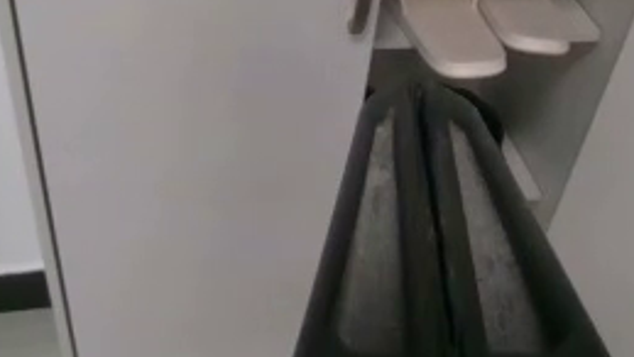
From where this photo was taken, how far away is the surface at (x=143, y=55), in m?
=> 0.493 meters
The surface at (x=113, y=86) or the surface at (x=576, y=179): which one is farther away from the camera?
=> The surface at (x=576, y=179)
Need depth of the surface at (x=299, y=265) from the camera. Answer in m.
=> 0.671 meters
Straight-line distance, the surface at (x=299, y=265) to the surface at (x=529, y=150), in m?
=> 0.273 meters
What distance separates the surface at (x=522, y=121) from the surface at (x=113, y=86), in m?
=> 0.451 meters
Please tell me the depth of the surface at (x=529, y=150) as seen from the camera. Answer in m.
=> 0.790 meters
